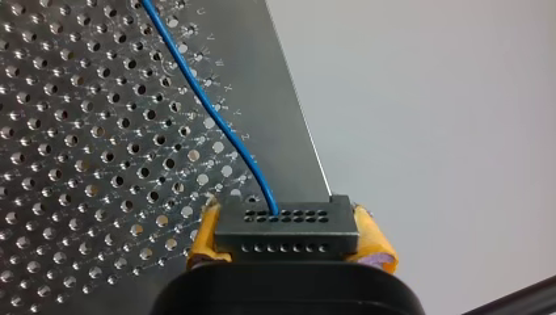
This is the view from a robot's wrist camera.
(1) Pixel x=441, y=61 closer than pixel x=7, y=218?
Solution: no
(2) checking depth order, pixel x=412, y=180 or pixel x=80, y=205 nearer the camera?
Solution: Between pixel x=412, y=180 and pixel x=80, y=205, the one closer to the camera is pixel x=80, y=205.
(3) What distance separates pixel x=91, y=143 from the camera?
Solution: Pixel x=91, y=143 appears at a camera distance of 296mm.
